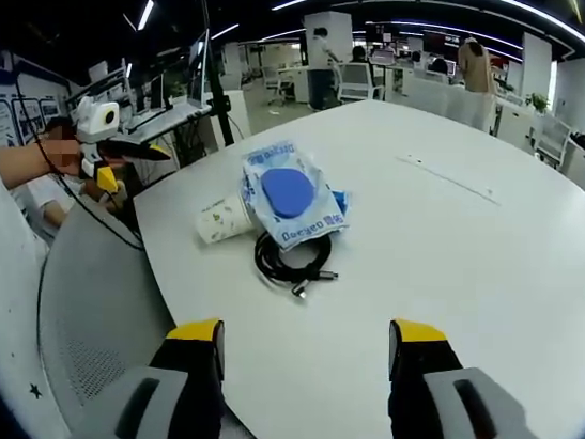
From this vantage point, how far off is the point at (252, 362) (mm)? about 209 mm
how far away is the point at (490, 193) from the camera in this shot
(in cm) about 36.6 cm
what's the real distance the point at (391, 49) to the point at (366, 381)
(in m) about 3.853 m
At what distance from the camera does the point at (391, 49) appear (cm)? about 246.2 cm
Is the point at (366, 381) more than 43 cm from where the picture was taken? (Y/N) N
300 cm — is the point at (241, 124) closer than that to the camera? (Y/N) Y
